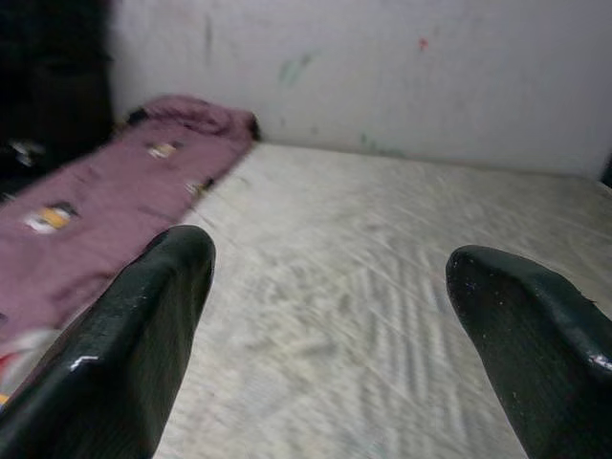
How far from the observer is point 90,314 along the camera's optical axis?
64 mm

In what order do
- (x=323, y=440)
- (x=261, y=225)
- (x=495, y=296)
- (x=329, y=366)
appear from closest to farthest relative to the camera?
1. (x=495, y=296)
2. (x=323, y=440)
3. (x=329, y=366)
4. (x=261, y=225)

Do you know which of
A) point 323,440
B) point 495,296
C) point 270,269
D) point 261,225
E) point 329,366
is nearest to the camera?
point 495,296

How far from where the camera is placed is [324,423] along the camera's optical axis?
1.623 feet

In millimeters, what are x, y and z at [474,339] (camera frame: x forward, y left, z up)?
(91, -40, -26)

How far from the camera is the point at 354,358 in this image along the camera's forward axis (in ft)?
1.943

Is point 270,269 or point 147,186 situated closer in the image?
point 270,269

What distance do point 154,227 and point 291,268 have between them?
0.320 m

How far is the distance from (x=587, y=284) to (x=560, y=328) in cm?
93.2

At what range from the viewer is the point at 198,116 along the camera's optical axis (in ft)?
4.496

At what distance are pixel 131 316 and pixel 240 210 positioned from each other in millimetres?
924

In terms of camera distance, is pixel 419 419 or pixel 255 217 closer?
pixel 419 419

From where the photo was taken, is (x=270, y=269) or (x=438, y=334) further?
(x=270, y=269)

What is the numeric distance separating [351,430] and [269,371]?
141mm

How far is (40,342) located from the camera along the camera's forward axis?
56.1 centimetres

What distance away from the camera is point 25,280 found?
2.191 ft

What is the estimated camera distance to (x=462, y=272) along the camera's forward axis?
3.77 inches

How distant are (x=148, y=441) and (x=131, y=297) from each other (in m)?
0.027

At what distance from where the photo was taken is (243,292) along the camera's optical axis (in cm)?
70.9

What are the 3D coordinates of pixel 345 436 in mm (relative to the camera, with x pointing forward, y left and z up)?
(481, -48, -258)

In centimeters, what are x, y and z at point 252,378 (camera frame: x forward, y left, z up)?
(54.7, 7.6, -21.0)

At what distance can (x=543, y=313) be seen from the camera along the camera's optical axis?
6.6 centimetres

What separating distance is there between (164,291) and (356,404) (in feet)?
1.680
